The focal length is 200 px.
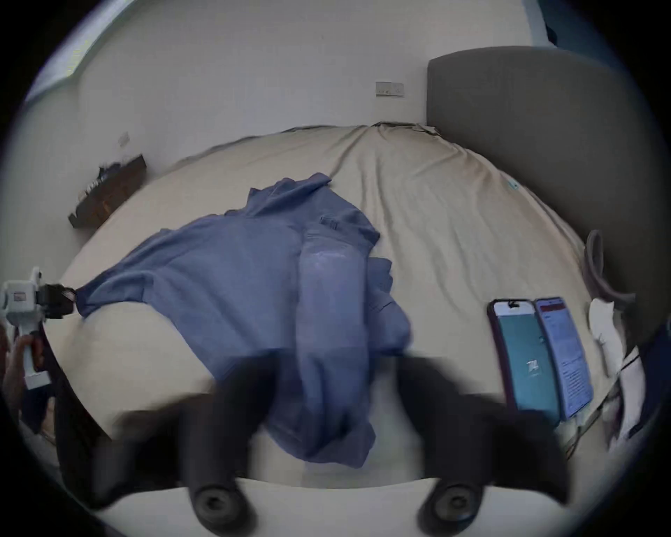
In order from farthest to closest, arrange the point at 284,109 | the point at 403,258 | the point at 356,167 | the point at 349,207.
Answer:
the point at 284,109 → the point at 356,167 → the point at 349,207 → the point at 403,258

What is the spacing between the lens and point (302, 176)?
44.1 cm

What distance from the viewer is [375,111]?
99.8 centimetres

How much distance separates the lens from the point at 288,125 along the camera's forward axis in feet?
3.496

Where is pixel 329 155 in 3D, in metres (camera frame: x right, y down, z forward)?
(-0.017, -0.351, 0.551)

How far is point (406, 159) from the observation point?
50.6 centimetres

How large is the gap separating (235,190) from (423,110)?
1297 mm

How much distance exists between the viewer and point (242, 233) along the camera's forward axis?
0.245 metres

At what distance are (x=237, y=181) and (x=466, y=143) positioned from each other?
94.4 centimetres

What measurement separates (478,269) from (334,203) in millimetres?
229

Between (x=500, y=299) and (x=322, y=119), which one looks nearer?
(x=500, y=299)

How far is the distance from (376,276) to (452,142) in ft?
3.341

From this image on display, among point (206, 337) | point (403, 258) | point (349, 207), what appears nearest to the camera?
point (206, 337)

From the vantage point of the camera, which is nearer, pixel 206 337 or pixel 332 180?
pixel 206 337

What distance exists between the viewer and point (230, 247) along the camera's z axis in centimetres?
23.0

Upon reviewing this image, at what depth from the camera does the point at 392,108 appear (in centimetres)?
97.2

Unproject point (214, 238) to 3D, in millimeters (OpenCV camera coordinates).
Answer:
(-170, -43, 246)

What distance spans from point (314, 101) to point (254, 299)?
1329 mm

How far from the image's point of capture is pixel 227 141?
43.12 inches

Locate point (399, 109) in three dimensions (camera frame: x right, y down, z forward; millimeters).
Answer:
(414, -1030, 977)

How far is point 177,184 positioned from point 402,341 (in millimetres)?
947

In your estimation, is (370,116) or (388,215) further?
(370,116)

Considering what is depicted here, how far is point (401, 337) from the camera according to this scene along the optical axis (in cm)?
15.3
